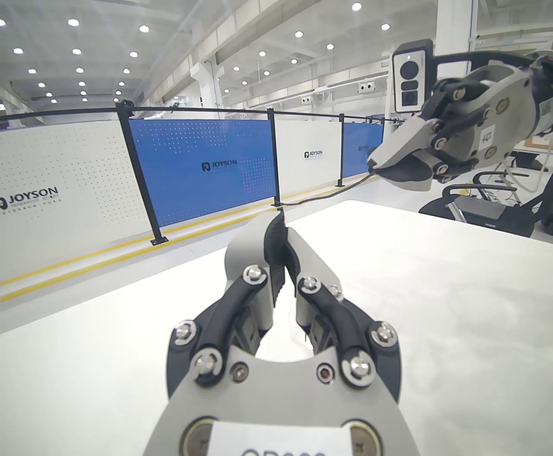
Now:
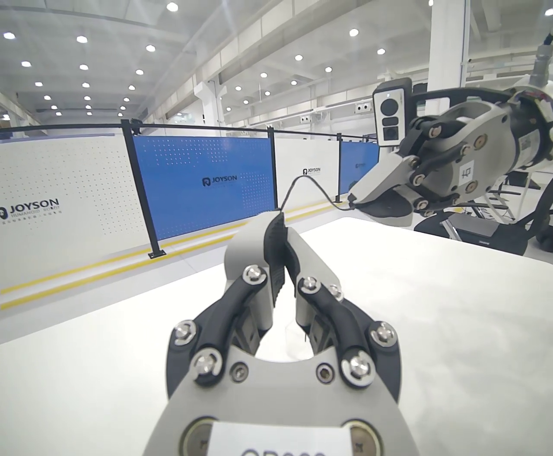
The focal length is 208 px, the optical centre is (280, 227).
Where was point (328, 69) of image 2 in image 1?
[330, 46]
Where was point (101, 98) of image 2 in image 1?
[95, 83]
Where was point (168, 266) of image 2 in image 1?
[171, 252]
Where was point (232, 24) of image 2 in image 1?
[228, 0]
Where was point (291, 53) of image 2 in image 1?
[291, 30]
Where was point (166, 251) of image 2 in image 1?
[168, 238]
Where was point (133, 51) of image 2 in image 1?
[126, 32]
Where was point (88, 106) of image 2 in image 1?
[83, 92]
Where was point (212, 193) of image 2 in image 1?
[212, 178]
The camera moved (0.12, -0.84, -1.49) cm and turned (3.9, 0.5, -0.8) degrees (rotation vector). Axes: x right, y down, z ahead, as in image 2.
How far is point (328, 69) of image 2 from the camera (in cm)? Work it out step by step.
In image 1: (330, 46)
Lens distortion: too large to triangulate
Estimated depth ≈ 497.0 cm
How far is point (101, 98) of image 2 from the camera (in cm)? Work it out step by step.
In image 1: (95, 83)
Lens distortion: too large to triangulate
Estimated depth ≈ 521.5 cm
